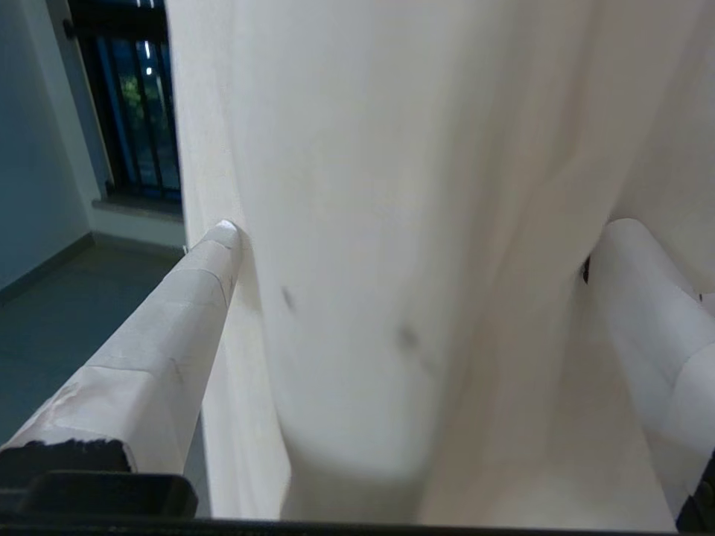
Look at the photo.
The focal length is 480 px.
Q: Looking at this photo, what's the depth of the spot at pixel (26, 389)? Roughly is fine. Reply in plain English.
A: From the lens, the spot at pixel (26, 389) is about 1.8 metres away.
Q: Work out how far the spot at pixel (39, 309) is from the camera's viewpoint. Roughly is fine. Reply in plain English.
A: The range from the camera to the spot at pixel (39, 309) is 2.1 metres.
Q: What is the distance between the camera and the spot at pixel (91, 33)? Roughly is fine. Reply in plain English.
A: The camera sees the spot at pixel (91, 33) at a depth of 2.0 metres.
Q: The spot at pixel (100, 53) is how far from the camera? Roughly is fine. Reply in plain English.
A: The range from the camera to the spot at pixel (100, 53) is 2.1 metres.
Q: I want to know how far the spot at pixel (16, 238) is from the camera. Roughly is fine. Reply in plain English.
A: The spot at pixel (16, 238) is at a depth of 2.1 metres.
Q: What's the depth of the spot at pixel (35, 243) in this frame? Roughly is fine. Reply in plain English.
A: The spot at pixel (35, 243) appears at a camera distance of 2.2 metres.
Q: Estimate how far from the lens the spot at pixel (7, 88) is. Roughly is fine. Reply in plain English.
A: From where the picture was taken, the spot at pixel (7, 88) is about 1.9 metres away.
